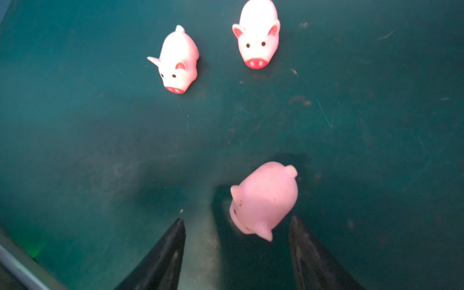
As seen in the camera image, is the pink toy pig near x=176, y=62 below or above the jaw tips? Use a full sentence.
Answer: The pink toy pig near x=176, y=62 appears above the jaw tips in the camera image.
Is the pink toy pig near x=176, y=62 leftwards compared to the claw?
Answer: Yes
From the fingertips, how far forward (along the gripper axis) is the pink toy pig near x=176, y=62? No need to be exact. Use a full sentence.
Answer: The axial distance from the jaws to the pink toy pig near x=176, y=62 is 9 centimetres.
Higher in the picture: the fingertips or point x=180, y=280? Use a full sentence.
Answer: In the picture, the fingertips appear higher than point x=180, y=280.
